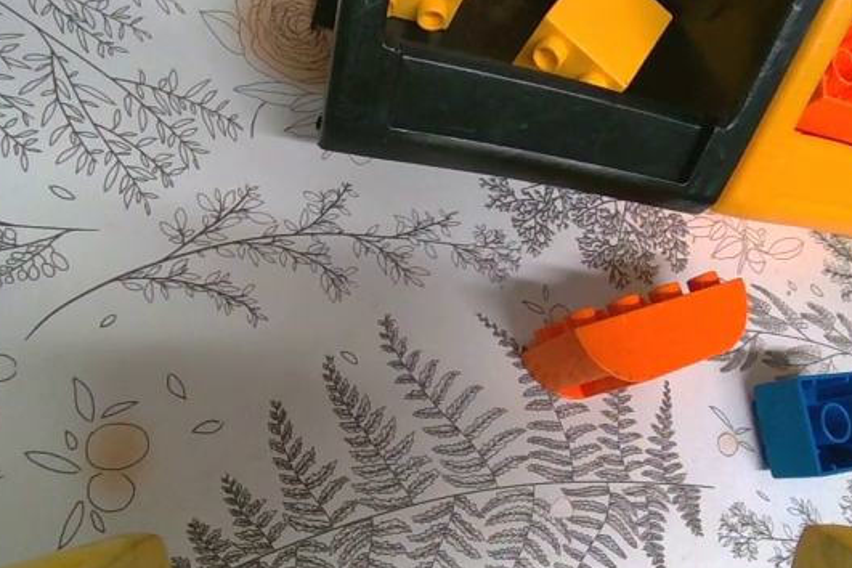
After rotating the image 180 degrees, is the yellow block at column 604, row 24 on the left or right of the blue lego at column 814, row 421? right
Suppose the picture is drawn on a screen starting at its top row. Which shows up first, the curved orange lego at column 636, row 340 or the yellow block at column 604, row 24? the yellow block
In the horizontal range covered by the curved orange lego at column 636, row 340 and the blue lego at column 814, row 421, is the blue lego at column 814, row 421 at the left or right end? right
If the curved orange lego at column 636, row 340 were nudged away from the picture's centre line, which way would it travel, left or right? right
